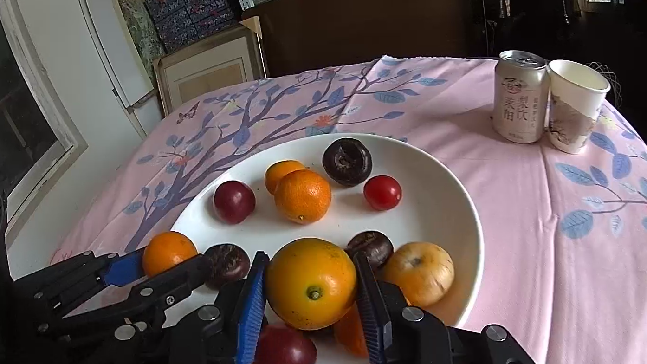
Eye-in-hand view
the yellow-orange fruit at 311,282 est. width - 3.3 cm
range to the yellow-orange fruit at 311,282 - 9.7 cm
